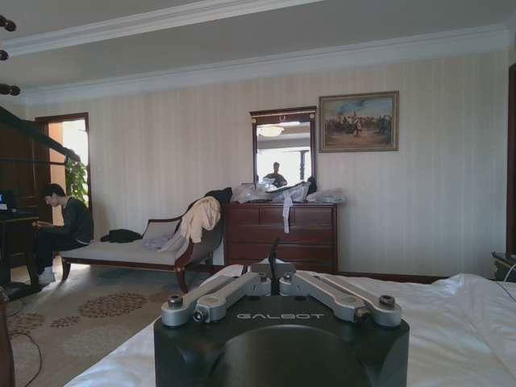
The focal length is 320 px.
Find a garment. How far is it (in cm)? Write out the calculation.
Pixel: (77, 227)
Edge pixels: (67, 235), (77, 199)
Size in the image = sqrt((77 - 67)^2 + (235 - 199)^2) = 37 px
Actual size: about 41.7 cm
Depth = focal length * actual size / size in the image = 320 * 41.7 / 37 = 360.6 cm
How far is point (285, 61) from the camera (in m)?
3.560
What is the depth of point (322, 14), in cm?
269.5
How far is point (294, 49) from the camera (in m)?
3.396
